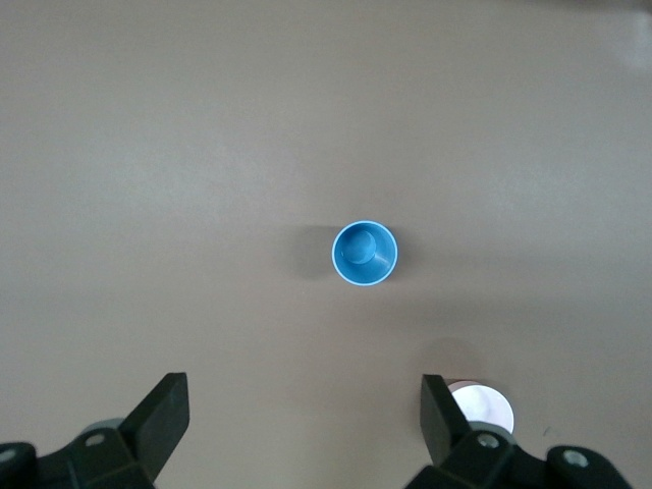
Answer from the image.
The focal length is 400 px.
Q: What distance is the pink bowl seen at (487, 408) from the camera at?
(1) 1.281 m
(2) 0.613 m
A: (2)
Q: Guess how far the point at (233, 449) is from the lens.
(1) 0.628 m
(2) 2.449 m
(3) 0.318 m
(4) 1.240 m
A: (1)
Q: what is distance of the point at (393, 194) to the camera
(1) 2.784 m
(2) 5.985 m
(3) 0.602 m
(4) 1.295 m
A: (3)
Q: Could you estimate how far the point at (102, 378) is from the camera?
(1) 0.616 m
(2) 1.311 m
A: (1)
Q: Give me the range from the camera to the point at (134, 396).
(1) 0.619 m
(2) 0.288 m
(3) 0.134 m
A: (1)
Q: Please tell me the depth of the point at (617, 313) as seen from the camera.
(1) 1.121 m
(2) 0.190 m
(3) 0.344 m
(4) 0.621 m
A: (4)
Q: Find out if the point at (292, 150) is farther than 0.8 m from the camera
(1) No
(2) Yes
A: (1)
Q: I'd like the distance from the camera to the point at (121, 316).
(1) 0.609 m
(2) 1.052 m
A: (1)
